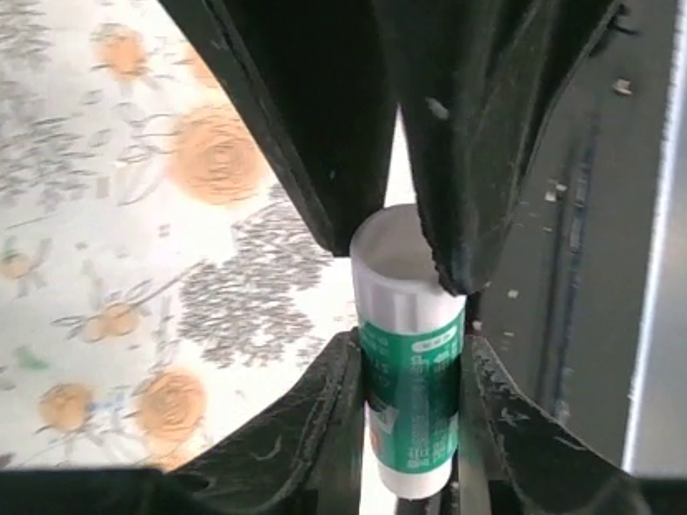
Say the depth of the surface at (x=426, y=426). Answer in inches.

~5.3 in

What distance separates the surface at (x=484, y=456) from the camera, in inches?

~3.7 in

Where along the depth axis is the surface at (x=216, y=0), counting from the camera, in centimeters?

~8.1 cm

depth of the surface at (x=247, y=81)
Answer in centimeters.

~9.0 cm

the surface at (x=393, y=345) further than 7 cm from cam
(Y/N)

Y

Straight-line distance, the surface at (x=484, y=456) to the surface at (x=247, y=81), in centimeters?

~5.8 cm

